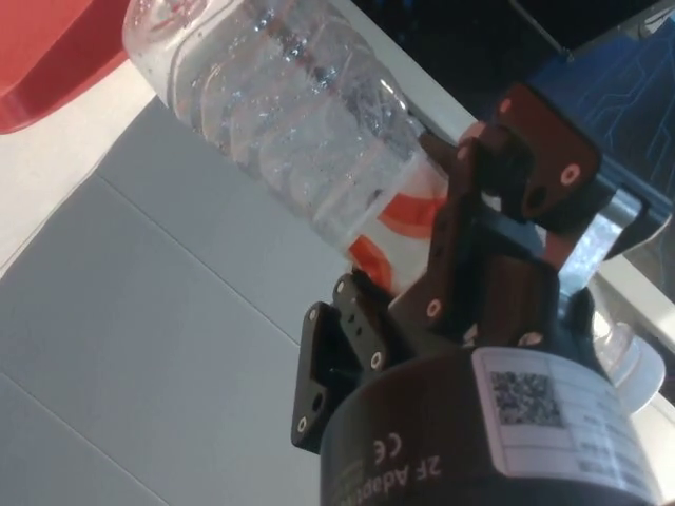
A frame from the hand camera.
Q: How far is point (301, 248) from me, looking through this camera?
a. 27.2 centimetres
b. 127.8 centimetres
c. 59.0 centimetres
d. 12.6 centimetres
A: b.
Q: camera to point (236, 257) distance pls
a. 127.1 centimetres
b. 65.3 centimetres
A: a.
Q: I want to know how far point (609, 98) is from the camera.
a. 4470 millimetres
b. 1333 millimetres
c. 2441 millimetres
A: c.
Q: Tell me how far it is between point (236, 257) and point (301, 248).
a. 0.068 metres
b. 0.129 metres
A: b.
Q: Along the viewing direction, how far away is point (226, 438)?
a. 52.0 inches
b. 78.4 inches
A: a.
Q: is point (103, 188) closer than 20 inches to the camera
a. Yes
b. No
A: b.
